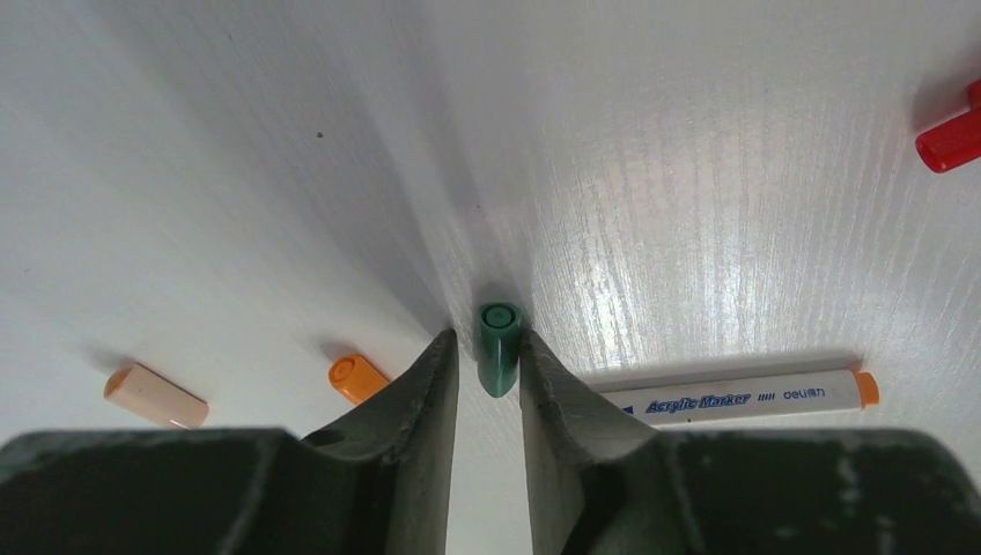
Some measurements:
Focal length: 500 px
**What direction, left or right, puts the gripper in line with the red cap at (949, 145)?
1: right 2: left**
1

